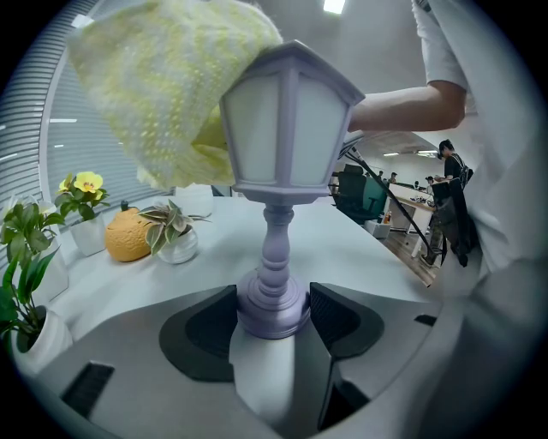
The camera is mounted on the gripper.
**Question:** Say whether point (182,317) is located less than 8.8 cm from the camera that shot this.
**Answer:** Yes.

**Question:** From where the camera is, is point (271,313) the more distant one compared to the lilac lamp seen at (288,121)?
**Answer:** Yes.

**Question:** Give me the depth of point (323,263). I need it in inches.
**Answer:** 7.1 in.

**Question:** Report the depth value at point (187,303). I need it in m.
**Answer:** 0.054 m.

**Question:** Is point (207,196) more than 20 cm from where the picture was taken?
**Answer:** Yes.

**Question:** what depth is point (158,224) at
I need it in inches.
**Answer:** 4.7 in.

